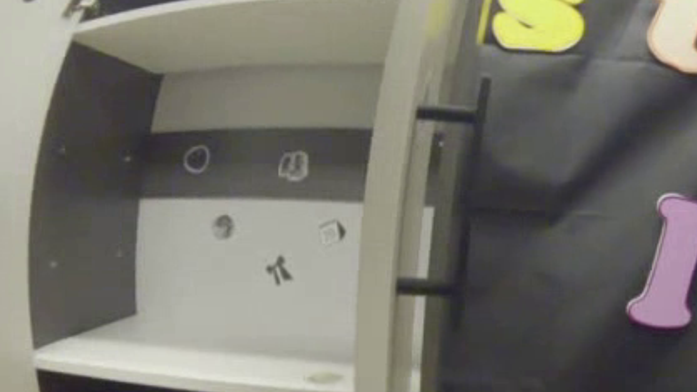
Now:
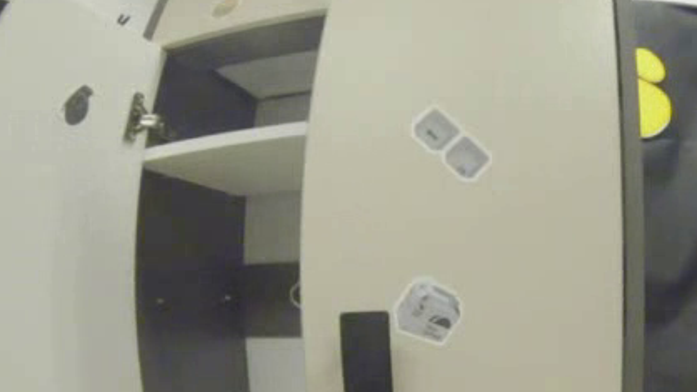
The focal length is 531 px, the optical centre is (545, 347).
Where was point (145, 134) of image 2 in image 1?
[82, 12]
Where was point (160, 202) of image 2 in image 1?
[80, 69]
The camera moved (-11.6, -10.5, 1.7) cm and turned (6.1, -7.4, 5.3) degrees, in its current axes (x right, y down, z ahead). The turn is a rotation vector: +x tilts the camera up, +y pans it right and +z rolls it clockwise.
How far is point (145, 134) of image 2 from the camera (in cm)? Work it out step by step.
Same point in image 1: (82, 12)
Lens distortion: too large to triangulate
Estimated depth ≈ 38.6 cm
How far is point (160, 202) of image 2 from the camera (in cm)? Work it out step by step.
Same point in image 1: (80, 69)
Lens distortion: too large to triangulate
Estimated depth ≈ 44.3 cm
